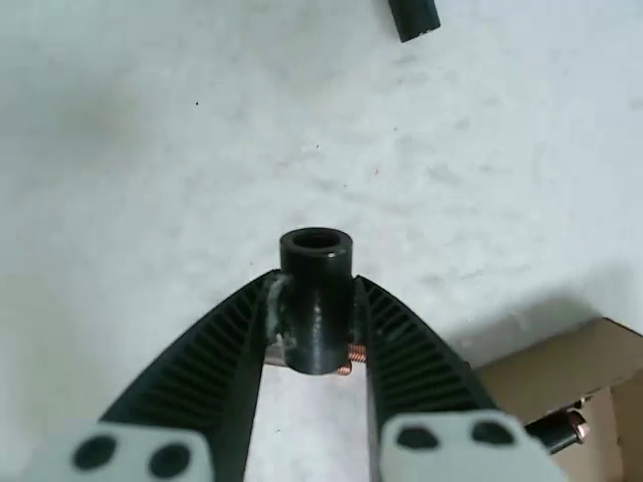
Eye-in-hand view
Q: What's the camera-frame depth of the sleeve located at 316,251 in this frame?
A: 122 mm.
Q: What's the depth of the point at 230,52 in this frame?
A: 215 mm.
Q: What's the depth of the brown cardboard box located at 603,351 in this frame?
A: 263 mm.
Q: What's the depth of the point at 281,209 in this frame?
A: 234 mm.
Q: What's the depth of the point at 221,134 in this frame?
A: 221 mm.
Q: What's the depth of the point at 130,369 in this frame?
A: 239 mm.
